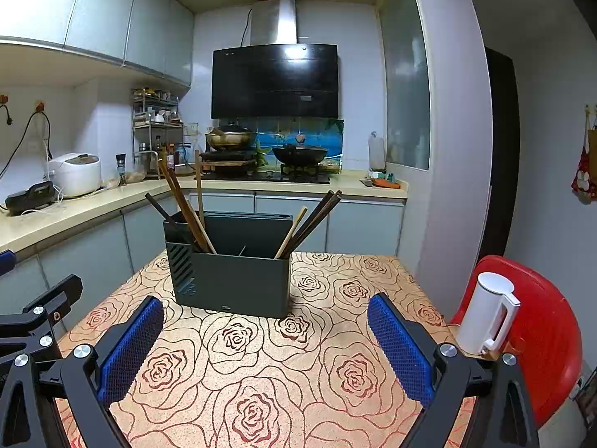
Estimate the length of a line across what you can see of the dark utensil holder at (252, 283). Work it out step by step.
True size ~ 17.5 cm
Opposite edges: (223, 311), (228, 212)
Size in pixels = sqrt((228 - 223)**2 + (311 - 212)**2) = 99 px
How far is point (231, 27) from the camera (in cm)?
145.9
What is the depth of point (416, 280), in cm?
93.0
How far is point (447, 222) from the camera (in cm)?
83.3
